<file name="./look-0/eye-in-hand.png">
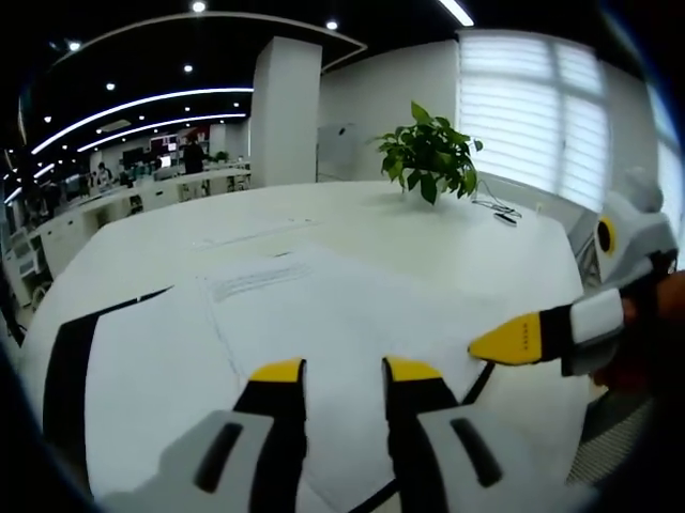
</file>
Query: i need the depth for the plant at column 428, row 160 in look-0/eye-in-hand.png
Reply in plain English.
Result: Measured from the camera, the plant at column 428, row 160 in look-0/eye-in-hand.png is 25.3 inches away.
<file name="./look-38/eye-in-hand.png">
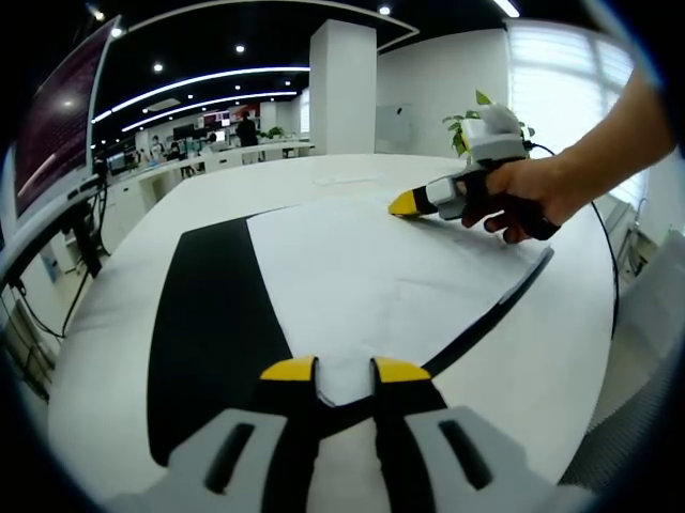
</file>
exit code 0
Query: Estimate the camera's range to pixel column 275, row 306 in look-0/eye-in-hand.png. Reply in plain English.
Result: Judging by eye, pixel column 275, row 306 in look-0/eye-in-hand.png is 8.7 inches from the camera.
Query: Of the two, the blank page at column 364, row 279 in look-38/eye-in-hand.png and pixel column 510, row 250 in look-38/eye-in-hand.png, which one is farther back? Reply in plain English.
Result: Of the blank page at column 364, row 279 in look-38/eye-in-hand.png and pixel column 510, row 250 in look-38/eye-in-hand.png, the camera is farther from pixel column 510, row 250 in look-38/eye-in-hand.png.
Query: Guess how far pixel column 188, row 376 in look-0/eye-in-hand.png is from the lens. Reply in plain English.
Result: The depth at pixel column 188, row 376 in look-0/eye-in-hand.png is 5.1 inches.
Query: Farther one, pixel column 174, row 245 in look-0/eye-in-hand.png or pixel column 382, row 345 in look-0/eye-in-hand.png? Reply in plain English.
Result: Of pixel column 174, row 245 in look-0/eye-in-hand.png and pixel column 382, row 345 in look-0/eye-in-hand.png, the one sitting further away is pixel column 174, row 245 in look-0/eye-in-hand.png.
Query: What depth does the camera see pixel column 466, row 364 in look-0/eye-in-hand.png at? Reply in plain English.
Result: The depth at pixel column 466, row 364 in look-0/eye-in-hand.png is 6.0 inches.
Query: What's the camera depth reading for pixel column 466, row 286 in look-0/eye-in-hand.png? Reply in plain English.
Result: Pixel column 466, row 286 in look-0/eye-in-hand.png is at a depth of 11.3 inches.
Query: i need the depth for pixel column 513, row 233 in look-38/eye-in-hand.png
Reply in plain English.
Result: Along the camera's viewing axis, pixel column 513, row 233 in look-38/eye-in-hand.png is 8.0 inches out.
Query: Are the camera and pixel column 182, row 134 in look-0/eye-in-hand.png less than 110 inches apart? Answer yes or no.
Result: no
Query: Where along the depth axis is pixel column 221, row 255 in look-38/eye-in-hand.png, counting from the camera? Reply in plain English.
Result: The distance from the camera to pixel column 221, row 255 in look-38/eye-in-hand.png is 8.9 inches.
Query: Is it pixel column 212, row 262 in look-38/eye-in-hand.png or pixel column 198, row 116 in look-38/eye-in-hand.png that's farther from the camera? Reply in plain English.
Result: Between pixel column 212, row 262 in look-38/eye-in-hand.png and pixel column 198, row 116 in look-38/eye-in-hand.png, the object deeper in the scene is pixel column 198, row 116 in look-38/eye-in-hand.png.
